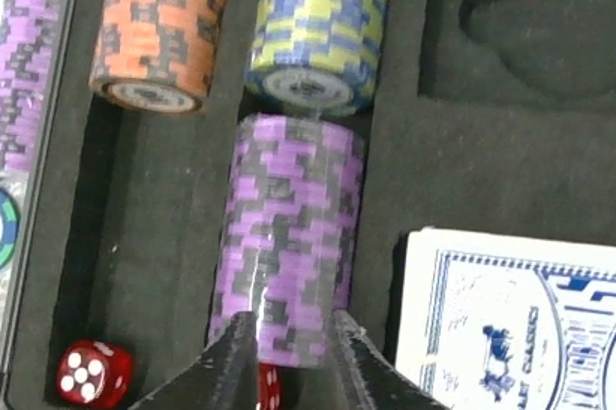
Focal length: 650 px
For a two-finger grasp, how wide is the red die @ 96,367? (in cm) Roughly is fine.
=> approximately 2 centimetres
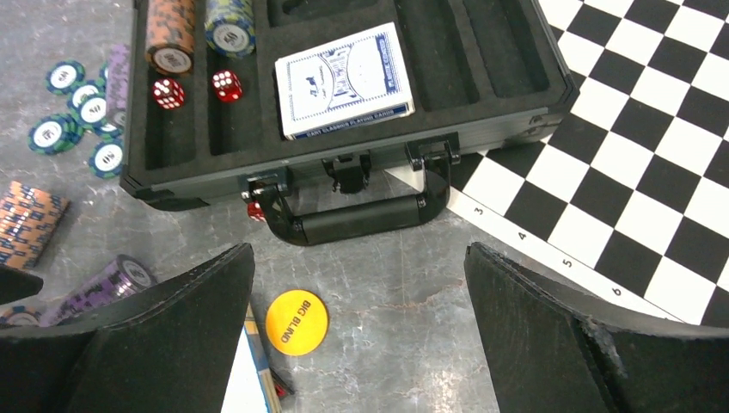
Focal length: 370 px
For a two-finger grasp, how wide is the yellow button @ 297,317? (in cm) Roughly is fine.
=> approximately 5 centimetres
